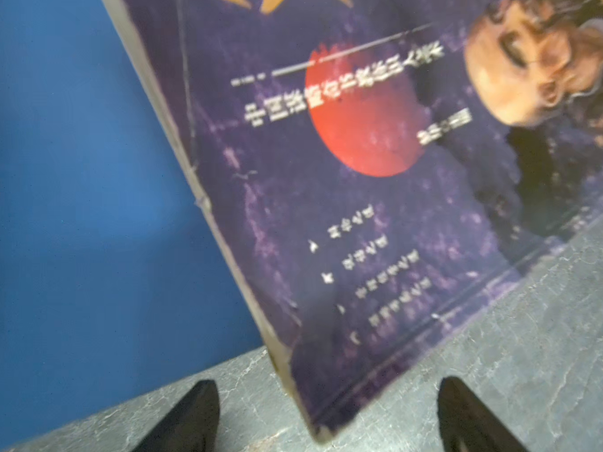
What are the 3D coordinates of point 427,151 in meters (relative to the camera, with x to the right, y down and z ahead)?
(0.039, -0.021, 0.089)

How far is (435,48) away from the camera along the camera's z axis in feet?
0.311

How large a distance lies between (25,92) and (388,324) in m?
0.133

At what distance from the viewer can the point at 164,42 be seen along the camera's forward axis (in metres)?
0.071

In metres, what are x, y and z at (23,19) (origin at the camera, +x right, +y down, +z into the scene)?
(-0.094, -0.066, 0.109)

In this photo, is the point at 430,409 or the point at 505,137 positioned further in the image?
the point at 430,409

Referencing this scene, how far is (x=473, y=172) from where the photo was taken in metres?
0.092

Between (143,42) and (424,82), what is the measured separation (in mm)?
77

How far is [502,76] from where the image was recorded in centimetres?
10.0

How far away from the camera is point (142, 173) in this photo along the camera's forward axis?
10.6 cm

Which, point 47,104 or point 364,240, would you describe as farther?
point 47,104

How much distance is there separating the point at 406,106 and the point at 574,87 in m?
0.074

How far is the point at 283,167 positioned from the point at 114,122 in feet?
0.229

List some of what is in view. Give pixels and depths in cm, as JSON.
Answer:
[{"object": "grey marbled tabletop", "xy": [560, 357], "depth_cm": 27.3}, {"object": "blue shelf board", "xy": [29, 172], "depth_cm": 10.0}]

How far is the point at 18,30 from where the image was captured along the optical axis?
0.355ft

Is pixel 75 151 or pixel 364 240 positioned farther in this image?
pixel 75 151

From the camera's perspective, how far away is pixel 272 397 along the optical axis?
0.744 ft

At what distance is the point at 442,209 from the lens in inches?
3.45
